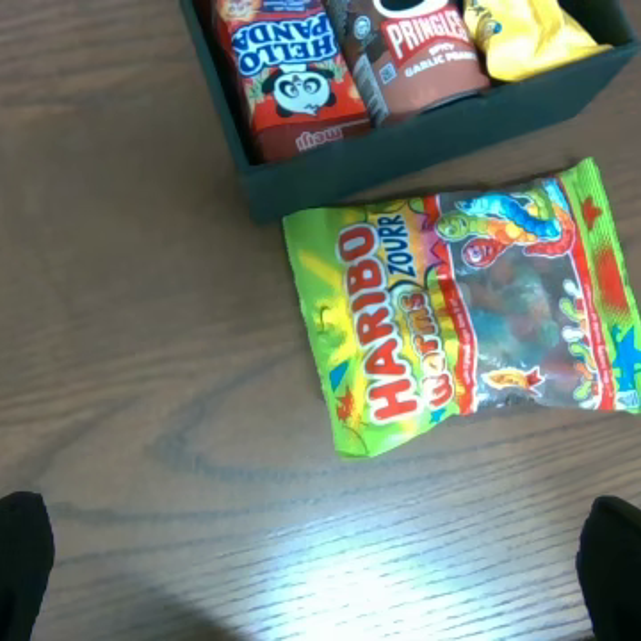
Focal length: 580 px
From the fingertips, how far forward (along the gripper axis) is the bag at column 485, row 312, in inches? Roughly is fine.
8 inches ahead.

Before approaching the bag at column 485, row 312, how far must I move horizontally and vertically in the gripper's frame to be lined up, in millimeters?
You'd move 90 millimeters right and 56 millimeters down.

